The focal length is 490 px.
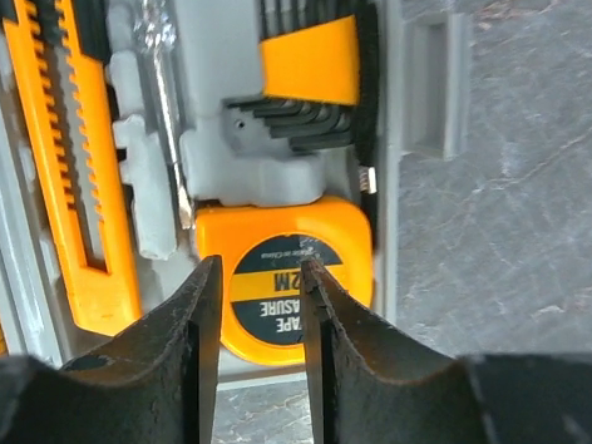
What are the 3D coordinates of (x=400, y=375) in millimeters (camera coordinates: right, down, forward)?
(14, 21, 67)

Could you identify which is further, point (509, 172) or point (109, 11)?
point (509, 172)

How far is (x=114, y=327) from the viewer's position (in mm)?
163

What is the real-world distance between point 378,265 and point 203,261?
2.76 inches

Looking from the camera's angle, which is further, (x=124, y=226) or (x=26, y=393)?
(x=124, y=226)

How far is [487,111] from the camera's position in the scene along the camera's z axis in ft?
0.62

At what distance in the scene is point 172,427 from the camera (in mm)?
69

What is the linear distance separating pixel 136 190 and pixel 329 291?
7.5 cm

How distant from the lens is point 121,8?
0.14 m

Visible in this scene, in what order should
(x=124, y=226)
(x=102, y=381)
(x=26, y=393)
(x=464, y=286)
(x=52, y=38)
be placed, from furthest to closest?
(x=464, y=286)
(x=124, y=226)
(x=52, y=38)
(x=102, y=381)
(x=26, y=393)

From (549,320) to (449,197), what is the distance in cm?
8.0

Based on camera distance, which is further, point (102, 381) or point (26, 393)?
point (102, 381)

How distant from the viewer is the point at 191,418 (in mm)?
86

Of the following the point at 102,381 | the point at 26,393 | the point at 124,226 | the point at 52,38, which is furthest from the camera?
the point at 124,226

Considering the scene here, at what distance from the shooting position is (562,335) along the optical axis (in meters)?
0.23

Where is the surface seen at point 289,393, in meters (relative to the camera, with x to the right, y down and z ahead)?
(-0.003, 0.074, 0.213)

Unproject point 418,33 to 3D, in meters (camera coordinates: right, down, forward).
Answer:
(0.035, -0.055, 0.142)

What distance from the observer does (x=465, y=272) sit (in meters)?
0.21

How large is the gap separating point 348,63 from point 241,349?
101 mm

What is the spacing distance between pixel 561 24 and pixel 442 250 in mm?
95

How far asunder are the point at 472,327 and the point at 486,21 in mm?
125

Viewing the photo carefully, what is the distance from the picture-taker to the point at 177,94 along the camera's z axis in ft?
0.49

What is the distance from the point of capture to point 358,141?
0.532 ft
